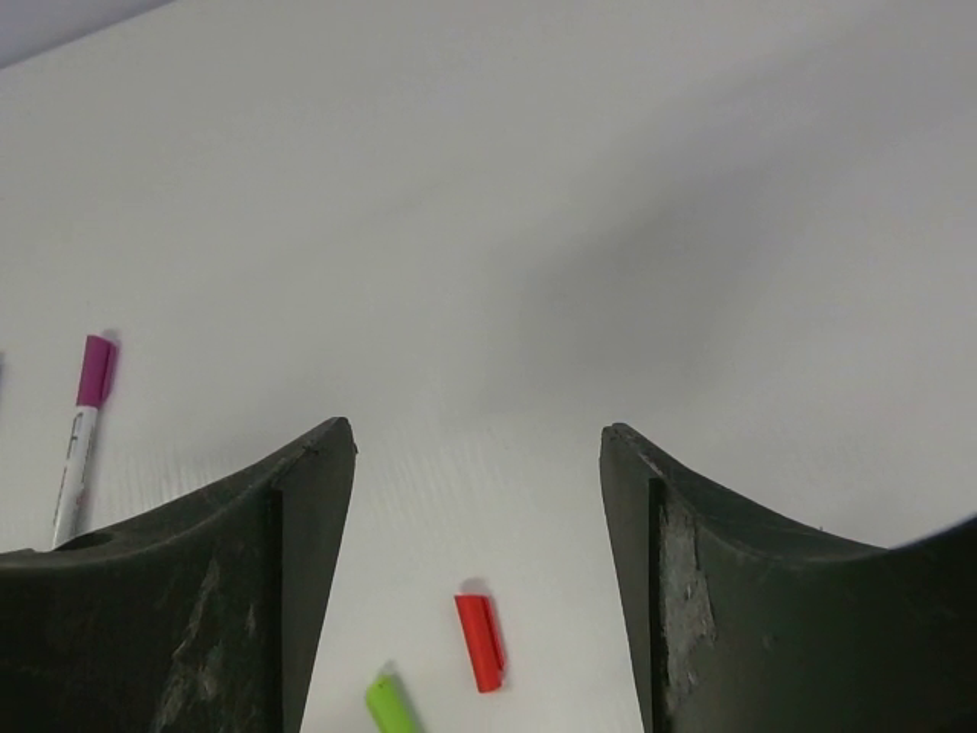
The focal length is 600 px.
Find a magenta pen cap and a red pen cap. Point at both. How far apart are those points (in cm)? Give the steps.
Magenta pen cap: at (99, 350), depth ~ 33.5 cm
Red pen cap: at (477, 611), depth ~ 26.8 cm
Gap in the image plane ~ 24.6 cm
Depth gap = 33.5 - 26.8 = 6.7 cm
Distance = sqrt(gap in the image plane**2 + depth gap**2) = sqrt(24.6**2 + 6.7**2) = 25.5 cm
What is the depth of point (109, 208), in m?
0.373
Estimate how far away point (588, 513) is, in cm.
28.0
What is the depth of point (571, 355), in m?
0.304
